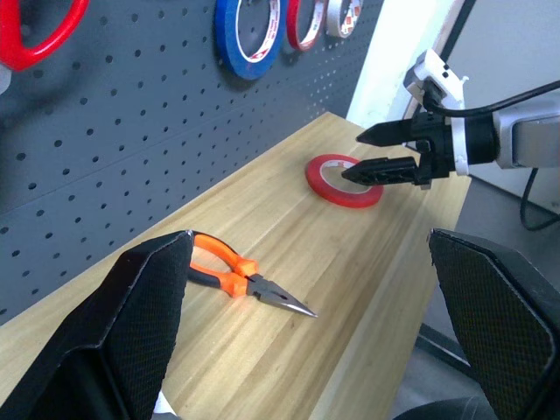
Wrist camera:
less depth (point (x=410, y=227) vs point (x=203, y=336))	point (x=203, y=336)
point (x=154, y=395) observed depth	75 millimeters
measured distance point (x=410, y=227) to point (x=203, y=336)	309 millimeters
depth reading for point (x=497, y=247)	78 millimeters
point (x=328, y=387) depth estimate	287 millimeters
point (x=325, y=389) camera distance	285 millimeters
